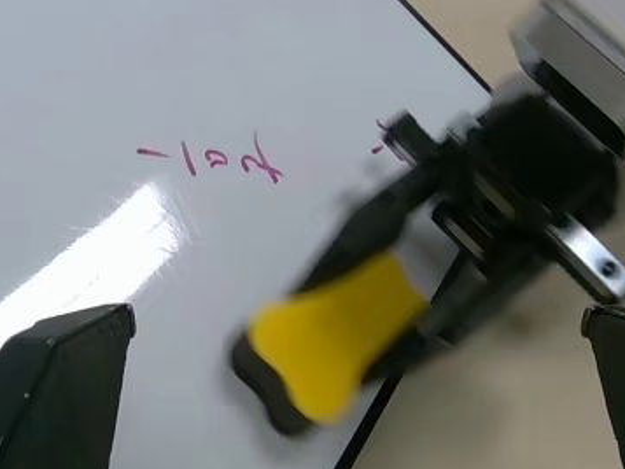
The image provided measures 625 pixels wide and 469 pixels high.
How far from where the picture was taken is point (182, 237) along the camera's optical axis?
220 mm

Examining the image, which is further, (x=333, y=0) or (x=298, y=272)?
(x=333, y=0)

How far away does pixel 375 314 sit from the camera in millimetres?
225

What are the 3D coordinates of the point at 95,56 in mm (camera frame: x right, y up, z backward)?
(-74, 60, -237)

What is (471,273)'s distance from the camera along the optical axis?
22.2 centimetres

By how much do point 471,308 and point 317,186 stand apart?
3.25 inches

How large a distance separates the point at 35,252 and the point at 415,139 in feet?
0.44

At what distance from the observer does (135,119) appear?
0.23m

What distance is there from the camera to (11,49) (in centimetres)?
22.0

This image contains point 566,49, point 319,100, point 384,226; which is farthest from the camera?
point 319,100

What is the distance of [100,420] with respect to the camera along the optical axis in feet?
0.29

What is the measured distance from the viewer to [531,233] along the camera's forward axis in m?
0.21

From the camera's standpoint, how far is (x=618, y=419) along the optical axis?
0.10 metres

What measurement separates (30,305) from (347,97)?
0.17 meters

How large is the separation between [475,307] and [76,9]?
0.553ft

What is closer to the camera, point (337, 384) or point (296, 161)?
point (337, 384)

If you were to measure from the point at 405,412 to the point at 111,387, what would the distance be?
168 millimetres

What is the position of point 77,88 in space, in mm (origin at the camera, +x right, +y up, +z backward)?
(-76, 47, -226)

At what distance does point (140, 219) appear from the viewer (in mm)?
215

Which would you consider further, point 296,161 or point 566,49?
point 296,161

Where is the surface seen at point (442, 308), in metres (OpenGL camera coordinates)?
(0.040, -0.023, -0.214)

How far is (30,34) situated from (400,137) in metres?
0.13

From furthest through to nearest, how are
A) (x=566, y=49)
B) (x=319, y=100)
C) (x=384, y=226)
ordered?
1. (x=319, y=100)
2. (x=384, y=226)
3. (x=566, y=49)
